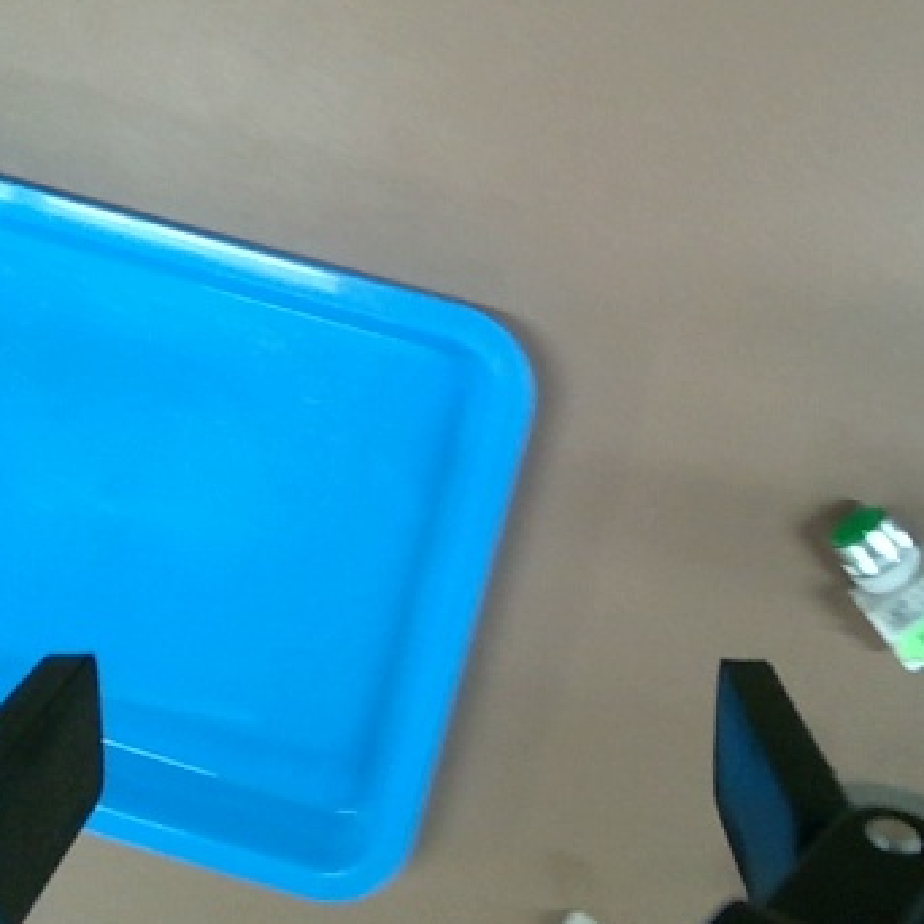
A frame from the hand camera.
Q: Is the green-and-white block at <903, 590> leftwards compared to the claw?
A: no
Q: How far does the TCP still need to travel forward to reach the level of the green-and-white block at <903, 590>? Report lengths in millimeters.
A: Ignoring sideways offset, the green-and-white block at <903, 590> is ahead of the fingertips along the approach axis by 242 millimeters.
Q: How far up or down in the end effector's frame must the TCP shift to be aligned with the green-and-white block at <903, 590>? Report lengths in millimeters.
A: For the arm to point straight at the green-and-white block at <903, 590>, its up/down shift in the end effector's frame is 65 millimeters down.
